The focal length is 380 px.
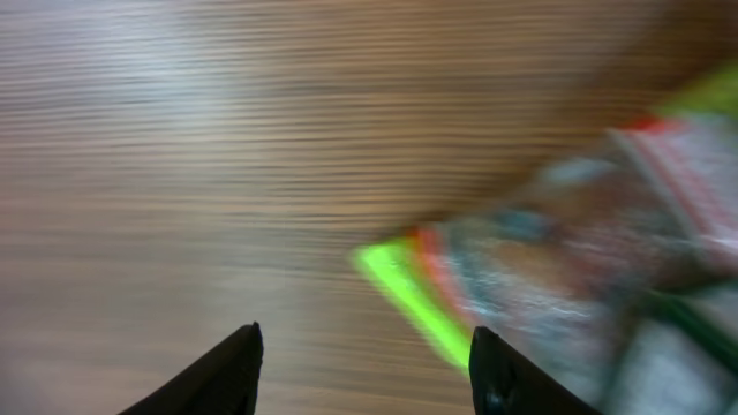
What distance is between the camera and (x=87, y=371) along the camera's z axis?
0.647ft

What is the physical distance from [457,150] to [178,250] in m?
0.125

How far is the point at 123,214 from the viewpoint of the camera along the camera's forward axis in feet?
0.529

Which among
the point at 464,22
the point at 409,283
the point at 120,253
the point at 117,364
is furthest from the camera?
the point at 117,364

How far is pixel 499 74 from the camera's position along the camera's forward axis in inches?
4.82

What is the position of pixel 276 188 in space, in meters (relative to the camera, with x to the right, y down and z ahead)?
(-0.035, -0.007, 0.147)

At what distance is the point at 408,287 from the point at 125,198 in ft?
0.410

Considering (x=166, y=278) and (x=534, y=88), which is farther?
(x=166, y=278)

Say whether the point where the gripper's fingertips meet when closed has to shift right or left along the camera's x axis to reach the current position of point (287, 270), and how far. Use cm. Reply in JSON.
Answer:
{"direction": "left", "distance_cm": 3.3}

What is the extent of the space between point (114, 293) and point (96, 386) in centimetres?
6.6

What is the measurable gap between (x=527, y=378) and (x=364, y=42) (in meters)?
0.108

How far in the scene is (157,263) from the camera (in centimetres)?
16.7

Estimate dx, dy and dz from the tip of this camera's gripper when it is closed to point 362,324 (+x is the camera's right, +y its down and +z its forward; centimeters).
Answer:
(-0.1, 1.6, 6.7)

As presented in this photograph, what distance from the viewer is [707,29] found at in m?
0.110

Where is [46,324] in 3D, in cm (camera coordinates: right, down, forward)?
(-16.3, 6.1, 19.0)

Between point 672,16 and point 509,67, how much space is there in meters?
0.047

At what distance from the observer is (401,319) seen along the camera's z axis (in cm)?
15.8

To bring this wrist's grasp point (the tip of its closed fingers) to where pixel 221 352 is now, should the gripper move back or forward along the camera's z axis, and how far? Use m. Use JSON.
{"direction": "back", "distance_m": 0.019}

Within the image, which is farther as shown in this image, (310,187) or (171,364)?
(171,364)

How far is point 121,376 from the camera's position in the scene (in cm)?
19.4

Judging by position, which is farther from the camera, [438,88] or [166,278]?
[166,278]

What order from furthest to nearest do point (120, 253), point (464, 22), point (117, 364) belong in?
point (117, 364), point (120, 253), point (464, 22)

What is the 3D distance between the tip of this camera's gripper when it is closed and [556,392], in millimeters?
46

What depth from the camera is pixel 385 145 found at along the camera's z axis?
0.444 feet

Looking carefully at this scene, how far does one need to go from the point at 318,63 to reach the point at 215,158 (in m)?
0.055

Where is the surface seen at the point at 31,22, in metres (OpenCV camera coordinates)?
(-0.125, -0.069, 0.139)

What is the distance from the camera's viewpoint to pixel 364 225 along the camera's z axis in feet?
0.482
